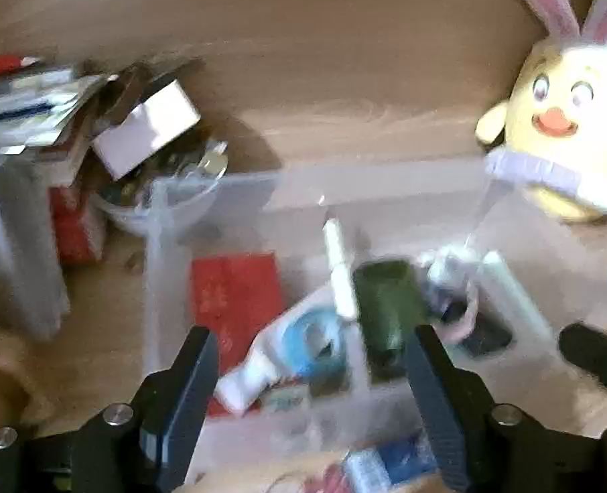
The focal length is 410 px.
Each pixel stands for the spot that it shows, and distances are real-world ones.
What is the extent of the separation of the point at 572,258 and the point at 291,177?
0.194 metres

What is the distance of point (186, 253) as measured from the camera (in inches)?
10.90

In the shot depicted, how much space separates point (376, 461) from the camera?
7.70 inches

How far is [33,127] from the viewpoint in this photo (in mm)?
182

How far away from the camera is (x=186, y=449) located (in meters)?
0.081

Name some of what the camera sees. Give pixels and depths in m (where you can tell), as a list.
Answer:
- clear plastic bin [180, 234]
- red box [237, 294]: 0.247 m
- white pen [339, 267]: 0.248 m

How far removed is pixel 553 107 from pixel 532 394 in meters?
0.247

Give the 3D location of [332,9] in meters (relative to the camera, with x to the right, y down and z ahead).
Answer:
(0.024, -0.198, 0.302)

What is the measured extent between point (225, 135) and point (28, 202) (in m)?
0.193

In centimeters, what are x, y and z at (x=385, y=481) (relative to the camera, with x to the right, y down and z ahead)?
(4.2, 12.3, 18.7)

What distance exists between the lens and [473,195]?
1.030ft

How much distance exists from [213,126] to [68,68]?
14.2cm

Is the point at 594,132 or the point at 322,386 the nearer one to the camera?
the point at 322,386

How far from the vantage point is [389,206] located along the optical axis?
30.0cm

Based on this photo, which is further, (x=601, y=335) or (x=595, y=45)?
(x=595, y=45)

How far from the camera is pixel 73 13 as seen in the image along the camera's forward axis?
0.802ft

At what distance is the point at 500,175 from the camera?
0.968 ft

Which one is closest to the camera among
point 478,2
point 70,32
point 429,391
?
point 429,391
